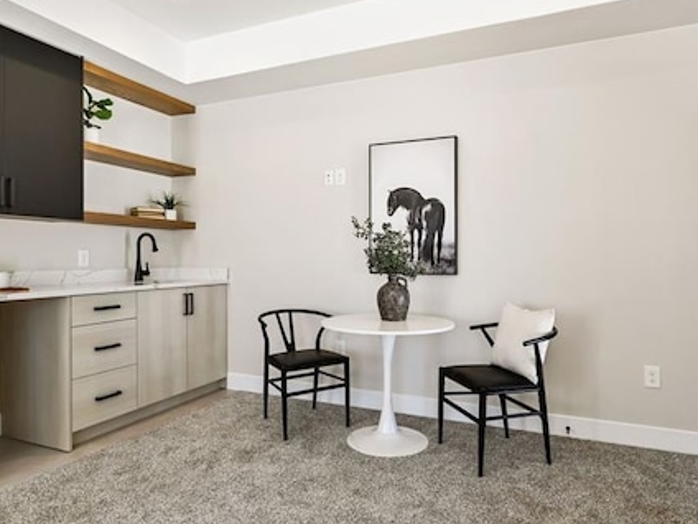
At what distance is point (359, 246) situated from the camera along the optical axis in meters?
3.55

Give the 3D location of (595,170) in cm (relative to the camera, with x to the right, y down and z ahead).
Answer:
(144, -53, 284)

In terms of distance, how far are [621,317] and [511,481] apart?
3.96 feet

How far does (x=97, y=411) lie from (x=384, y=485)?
1772mm

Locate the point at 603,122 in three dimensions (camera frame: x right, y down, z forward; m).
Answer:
(1.48, -0.80, 2.83)

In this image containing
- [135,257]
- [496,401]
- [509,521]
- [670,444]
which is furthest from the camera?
[135,257]

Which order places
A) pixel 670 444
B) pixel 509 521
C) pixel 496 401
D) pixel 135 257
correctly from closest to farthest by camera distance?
pixel 509 521, pixel 670 444, pixel 496 401, pixel 135 257

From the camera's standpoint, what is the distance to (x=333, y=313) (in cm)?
361

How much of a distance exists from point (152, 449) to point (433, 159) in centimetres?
245

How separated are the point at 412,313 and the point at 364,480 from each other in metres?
1.26

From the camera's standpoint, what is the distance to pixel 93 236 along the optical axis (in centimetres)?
360

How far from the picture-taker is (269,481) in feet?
7.47

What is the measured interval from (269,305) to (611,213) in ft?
8.16

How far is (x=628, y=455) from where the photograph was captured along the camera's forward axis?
253 centimetres

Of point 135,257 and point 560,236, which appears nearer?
point 560,236

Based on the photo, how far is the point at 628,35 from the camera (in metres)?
2.79

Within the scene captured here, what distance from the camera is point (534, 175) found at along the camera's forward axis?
2.99 metres

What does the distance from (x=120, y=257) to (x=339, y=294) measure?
5.64ft

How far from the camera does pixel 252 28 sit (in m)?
3.45

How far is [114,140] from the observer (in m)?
3.78

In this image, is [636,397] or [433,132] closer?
[636,397]

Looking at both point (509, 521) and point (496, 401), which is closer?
point (509, 521)

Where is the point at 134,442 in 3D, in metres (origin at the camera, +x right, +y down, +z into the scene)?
(-1.25, 1.05, 2.84)
